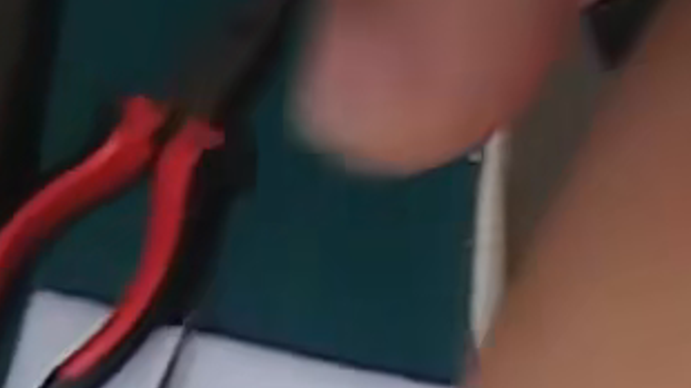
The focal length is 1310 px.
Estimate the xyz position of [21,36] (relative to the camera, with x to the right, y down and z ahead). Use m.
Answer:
(-0.092, -0.045, 0.367)

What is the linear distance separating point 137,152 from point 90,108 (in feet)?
0.07

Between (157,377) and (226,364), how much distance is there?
18 mm

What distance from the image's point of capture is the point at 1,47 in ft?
1.16

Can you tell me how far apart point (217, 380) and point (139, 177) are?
0.203 feet

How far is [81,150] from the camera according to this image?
1.169ft

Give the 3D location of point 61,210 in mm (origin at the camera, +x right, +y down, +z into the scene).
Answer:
(-75, 4, 344)

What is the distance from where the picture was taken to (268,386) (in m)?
0.33

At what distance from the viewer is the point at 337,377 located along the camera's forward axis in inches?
13.18

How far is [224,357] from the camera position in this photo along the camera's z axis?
13.18 inches

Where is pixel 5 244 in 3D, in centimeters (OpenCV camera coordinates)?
(-8.7, 1.3, 32.9)

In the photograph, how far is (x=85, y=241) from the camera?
34.9cm

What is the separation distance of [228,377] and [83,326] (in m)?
0.04

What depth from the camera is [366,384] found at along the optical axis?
1.099ft

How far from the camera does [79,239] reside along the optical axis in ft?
1.14

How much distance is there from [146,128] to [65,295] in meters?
0.05

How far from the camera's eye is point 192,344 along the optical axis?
0.34m

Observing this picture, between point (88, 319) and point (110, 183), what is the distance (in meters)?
0.04
